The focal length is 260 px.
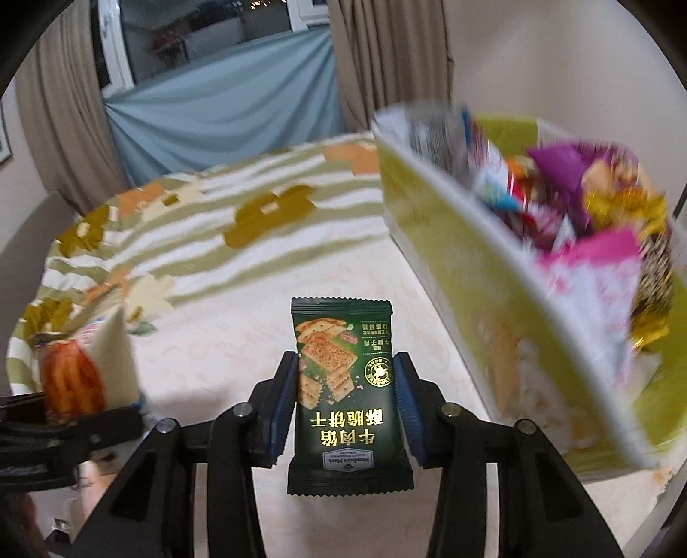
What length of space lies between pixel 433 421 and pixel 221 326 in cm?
22.9

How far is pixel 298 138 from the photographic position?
1244 millimetres

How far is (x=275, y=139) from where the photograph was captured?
1209 millimetres

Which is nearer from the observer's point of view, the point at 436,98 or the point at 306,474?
the point at 306,474

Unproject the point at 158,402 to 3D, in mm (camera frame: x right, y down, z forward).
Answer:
(-181, 105, 193)

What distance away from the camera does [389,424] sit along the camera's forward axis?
0.097 metres

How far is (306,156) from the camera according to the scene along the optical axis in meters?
0.824

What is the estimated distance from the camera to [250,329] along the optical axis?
9.40 inches

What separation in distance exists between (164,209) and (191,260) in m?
0.356

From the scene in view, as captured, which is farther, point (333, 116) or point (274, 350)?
point (333, 116)

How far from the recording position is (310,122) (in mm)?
1195

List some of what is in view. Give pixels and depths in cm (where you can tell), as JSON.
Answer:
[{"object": "yellow box", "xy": [494, 275]}, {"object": "bed", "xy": [266, 301], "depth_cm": 25.9}, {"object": "green packet", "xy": [344, 378], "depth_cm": 10.6}]

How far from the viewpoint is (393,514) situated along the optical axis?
0.420ft

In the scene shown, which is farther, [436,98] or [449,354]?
[436,98]

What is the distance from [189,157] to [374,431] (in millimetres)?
1546

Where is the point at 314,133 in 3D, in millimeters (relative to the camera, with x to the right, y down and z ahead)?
(-170, -875, 1245)

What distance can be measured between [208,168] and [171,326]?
1.315 m

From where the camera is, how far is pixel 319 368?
10.8cm
